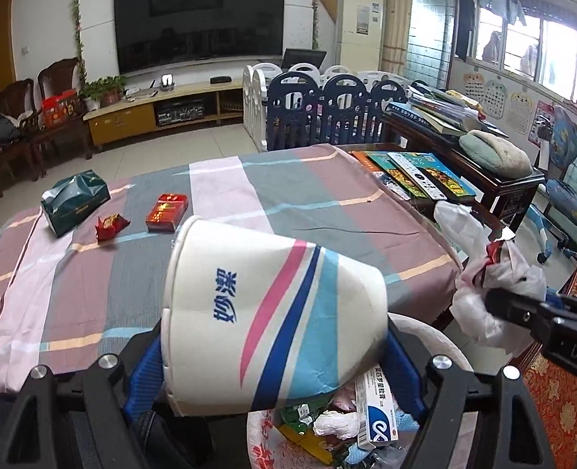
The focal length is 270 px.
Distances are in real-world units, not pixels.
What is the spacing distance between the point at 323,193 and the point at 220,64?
2452 mm

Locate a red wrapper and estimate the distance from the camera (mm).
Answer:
[111,225], 402 mm

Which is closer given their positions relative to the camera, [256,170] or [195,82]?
[256,170]

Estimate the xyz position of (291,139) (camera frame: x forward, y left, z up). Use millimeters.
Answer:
(1733, -25, 638)

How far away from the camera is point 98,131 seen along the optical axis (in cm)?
177.6

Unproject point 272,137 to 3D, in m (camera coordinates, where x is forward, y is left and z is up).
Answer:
(1.684, 0.102, 0.637)

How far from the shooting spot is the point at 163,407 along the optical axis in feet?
0.814

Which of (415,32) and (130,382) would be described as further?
(415,32)

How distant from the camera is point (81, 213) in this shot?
1.455 feet

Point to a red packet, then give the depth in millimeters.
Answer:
(167, 219), 440 millimeters

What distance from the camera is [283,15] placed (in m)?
2.076

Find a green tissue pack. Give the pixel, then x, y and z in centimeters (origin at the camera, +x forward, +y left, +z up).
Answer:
(76, 201), at (42.6, 43.8, 7.0)

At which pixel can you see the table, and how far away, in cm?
(242, 184), 57.3 cm

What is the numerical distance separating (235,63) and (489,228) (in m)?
2.668

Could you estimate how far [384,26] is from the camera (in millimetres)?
2120

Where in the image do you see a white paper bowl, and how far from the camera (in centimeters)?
[272,310], 9.4 centimeters

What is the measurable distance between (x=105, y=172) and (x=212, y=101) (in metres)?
1.125

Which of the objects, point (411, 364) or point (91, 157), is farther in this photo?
point (91, 157)

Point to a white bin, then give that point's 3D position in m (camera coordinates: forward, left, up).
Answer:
[285, 463], at (0.236, -0.002, -0.277)

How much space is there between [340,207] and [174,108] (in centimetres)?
213.9

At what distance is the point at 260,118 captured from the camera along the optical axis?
1682mm

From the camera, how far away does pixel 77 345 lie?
0.832 ft

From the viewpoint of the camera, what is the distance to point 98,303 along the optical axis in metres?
0.311
